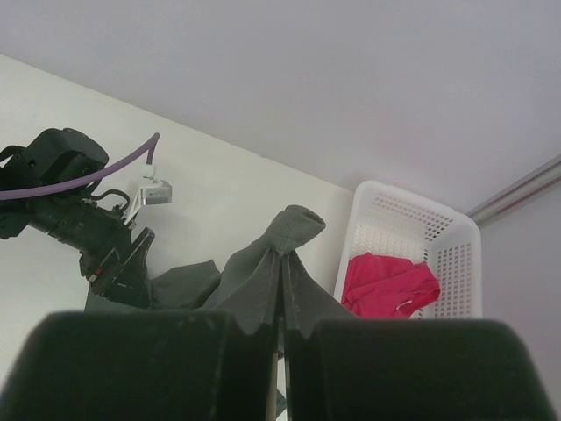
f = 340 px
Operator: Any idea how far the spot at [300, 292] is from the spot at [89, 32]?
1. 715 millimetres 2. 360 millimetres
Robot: 1
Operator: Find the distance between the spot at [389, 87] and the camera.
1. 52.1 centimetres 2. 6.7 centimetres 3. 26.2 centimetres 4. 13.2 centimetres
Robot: 1
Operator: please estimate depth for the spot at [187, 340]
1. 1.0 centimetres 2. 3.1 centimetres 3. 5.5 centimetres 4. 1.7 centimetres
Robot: 2
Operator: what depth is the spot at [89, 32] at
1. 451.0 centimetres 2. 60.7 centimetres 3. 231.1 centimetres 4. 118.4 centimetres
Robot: 2
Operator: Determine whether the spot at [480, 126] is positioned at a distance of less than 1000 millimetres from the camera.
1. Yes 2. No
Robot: 1
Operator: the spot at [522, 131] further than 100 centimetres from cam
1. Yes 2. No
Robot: 2
